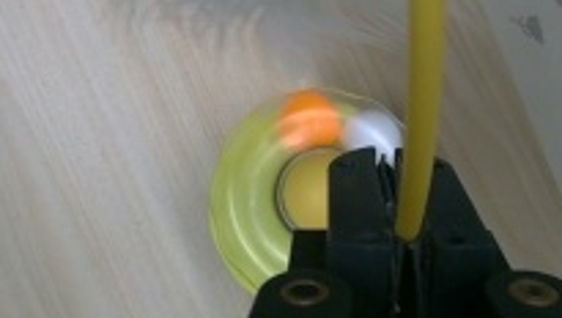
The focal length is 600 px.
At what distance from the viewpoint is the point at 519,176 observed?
0.889ft

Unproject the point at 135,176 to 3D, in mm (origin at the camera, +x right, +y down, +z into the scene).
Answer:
(-66, 8, 279)

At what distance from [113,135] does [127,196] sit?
28mm

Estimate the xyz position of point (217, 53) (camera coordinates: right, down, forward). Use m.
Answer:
(-0.028, -0.048, 0.277)

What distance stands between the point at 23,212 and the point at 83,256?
0.111ft

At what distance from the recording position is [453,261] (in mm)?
77

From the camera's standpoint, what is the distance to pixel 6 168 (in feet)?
0.924

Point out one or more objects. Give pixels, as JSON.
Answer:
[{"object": "thin yellow stick", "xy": [426, 26]}]

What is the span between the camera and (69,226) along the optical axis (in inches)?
11.04

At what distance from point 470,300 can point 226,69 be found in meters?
0.214

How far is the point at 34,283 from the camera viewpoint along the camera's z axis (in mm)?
281

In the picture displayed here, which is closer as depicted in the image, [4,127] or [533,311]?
[533,311]

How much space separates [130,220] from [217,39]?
9.2 cm

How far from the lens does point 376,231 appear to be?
3.29 inches

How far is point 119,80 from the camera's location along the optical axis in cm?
27.9

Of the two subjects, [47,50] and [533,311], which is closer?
[533,311]

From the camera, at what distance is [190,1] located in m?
0.278

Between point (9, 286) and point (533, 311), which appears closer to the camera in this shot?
point (533, 311)
